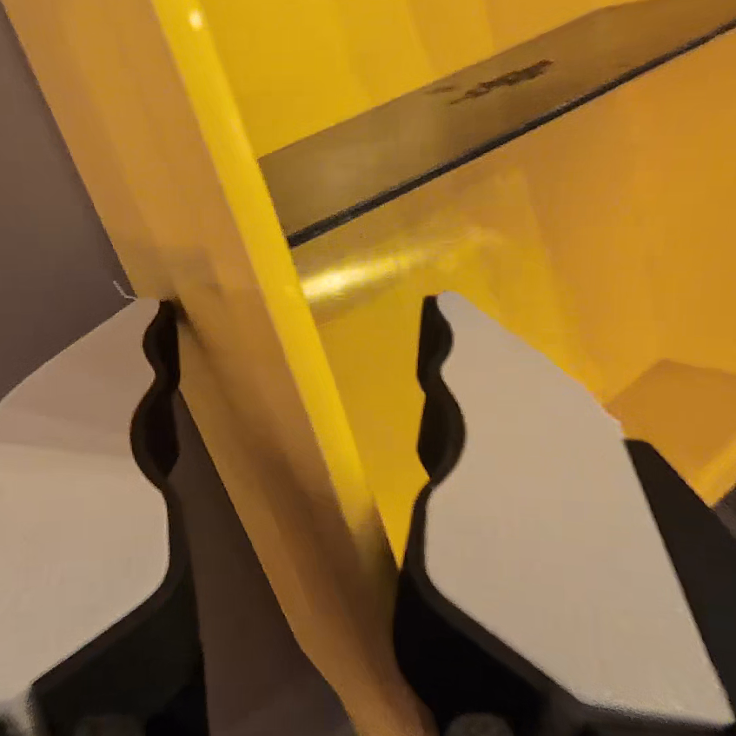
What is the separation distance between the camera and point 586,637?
0.229 ft

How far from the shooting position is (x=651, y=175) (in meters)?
0.245

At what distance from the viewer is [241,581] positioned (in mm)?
198

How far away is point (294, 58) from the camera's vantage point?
17.6cm

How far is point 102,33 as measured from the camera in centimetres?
9.2

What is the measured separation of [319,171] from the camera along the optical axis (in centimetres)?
14.2

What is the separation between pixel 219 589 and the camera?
0.637 feet

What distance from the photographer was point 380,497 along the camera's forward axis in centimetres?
21.0

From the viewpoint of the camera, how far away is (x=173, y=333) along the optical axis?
11.9cm
